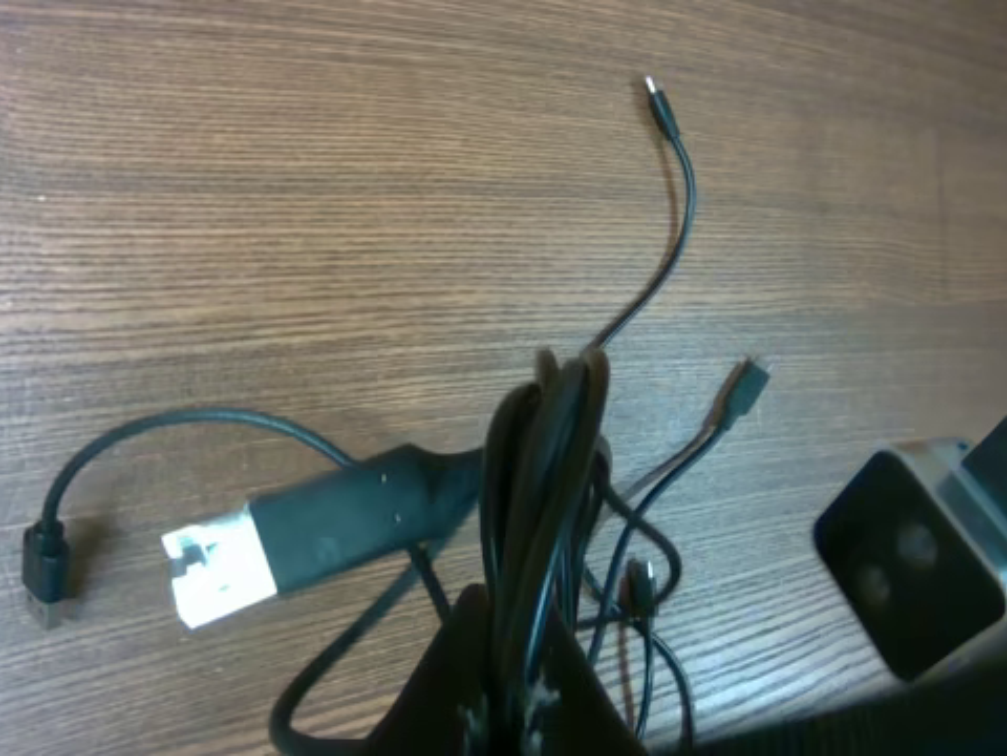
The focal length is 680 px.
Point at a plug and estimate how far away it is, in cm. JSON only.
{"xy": [43, 536], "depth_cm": 19.6}
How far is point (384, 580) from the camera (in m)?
0.240
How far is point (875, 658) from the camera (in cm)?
34.3
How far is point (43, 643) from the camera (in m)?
0.196
